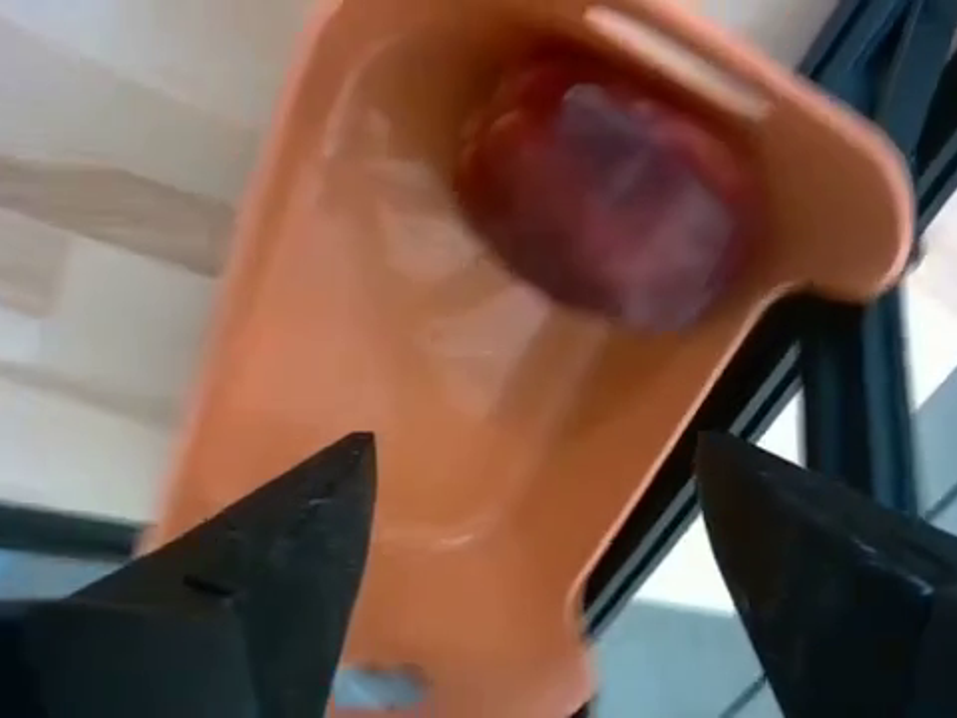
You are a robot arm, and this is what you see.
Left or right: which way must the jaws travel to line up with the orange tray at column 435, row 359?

Left.

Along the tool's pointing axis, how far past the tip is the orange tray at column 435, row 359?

0.115 meters.

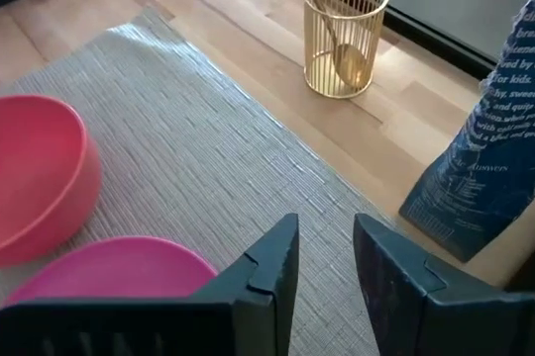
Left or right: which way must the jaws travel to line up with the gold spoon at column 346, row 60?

Right.

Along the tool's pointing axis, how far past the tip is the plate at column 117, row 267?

0.121 meters.

